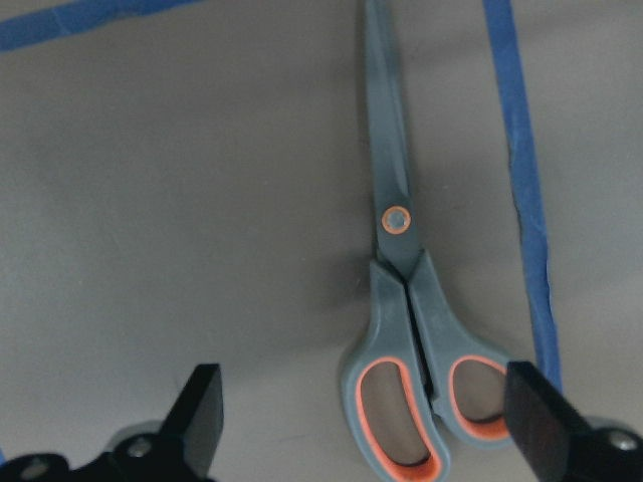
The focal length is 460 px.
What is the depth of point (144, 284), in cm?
18.5
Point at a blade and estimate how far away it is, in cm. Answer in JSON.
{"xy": [400, 248], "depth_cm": 18.2}
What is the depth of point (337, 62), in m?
0.171
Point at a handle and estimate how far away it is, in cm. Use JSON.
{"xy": [387, 343], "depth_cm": 18.6}
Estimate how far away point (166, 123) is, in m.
0.173
